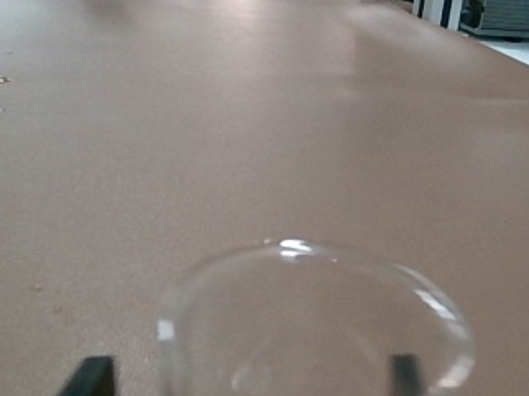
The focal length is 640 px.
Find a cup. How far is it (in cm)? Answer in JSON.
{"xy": [285, 337], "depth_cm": 18.7}
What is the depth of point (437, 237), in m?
0.265
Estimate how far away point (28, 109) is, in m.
0.365
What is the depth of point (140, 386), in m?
0.171
